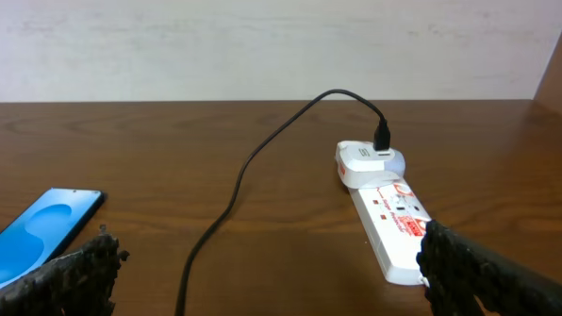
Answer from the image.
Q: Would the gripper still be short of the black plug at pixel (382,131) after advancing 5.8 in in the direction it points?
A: yes
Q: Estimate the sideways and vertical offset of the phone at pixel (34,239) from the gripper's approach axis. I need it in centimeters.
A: It's 22.5 cm left and 13.6 cm down.
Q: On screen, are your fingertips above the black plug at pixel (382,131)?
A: No.
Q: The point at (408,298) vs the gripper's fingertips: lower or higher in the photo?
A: In the photo, the point at (408,298) appears lower than the gripper's fingertips.
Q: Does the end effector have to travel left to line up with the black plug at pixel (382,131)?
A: no
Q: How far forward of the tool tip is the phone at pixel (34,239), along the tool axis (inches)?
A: Around 6.4 in to go.
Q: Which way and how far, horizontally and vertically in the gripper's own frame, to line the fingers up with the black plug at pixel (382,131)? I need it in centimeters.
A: Shift 13.2 cm right and 5.0 cm down.
